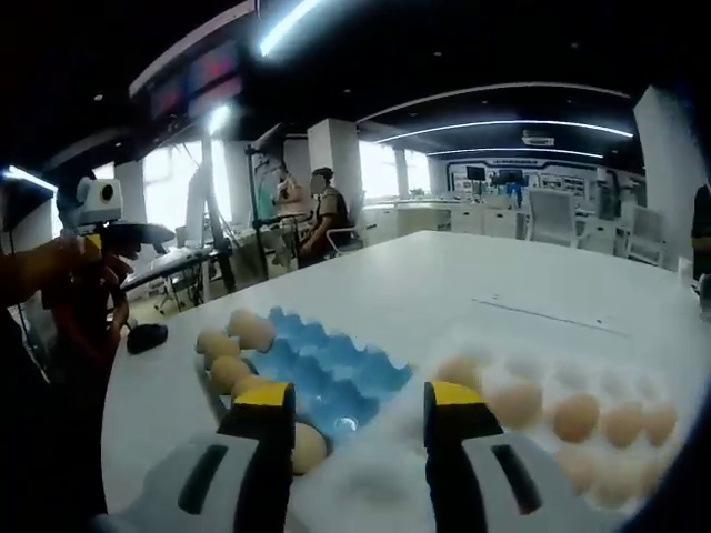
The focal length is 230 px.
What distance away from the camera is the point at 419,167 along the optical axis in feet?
18.68

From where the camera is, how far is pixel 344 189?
4.20m

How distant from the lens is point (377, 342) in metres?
0.28

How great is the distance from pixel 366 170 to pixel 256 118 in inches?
110.77

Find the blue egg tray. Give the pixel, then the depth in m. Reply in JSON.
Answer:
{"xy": [317, 361], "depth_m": 0.208}

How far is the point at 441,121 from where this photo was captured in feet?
12.96

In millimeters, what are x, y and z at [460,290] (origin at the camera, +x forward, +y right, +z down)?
(398, 185, 30)

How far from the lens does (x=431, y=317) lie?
0.32m

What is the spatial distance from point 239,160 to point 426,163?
4.72 meters

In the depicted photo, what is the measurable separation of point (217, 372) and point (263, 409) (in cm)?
12.2

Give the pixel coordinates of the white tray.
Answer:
(622, 472)

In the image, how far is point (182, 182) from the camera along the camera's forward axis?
3073 mm

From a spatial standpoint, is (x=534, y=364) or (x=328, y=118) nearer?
(x=534, y=364)

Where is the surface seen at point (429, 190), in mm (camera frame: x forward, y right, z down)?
(5941, 1936, -2304)

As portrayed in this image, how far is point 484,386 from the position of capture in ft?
0.47

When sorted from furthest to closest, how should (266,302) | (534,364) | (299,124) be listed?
(299,124), (266,302), (534,364)

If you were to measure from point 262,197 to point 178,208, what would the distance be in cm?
297.8

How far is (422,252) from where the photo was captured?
679 millimetres

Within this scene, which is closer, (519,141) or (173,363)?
(173,363)

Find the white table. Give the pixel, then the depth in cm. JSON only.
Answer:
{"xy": [467, 294], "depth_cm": 37.8}
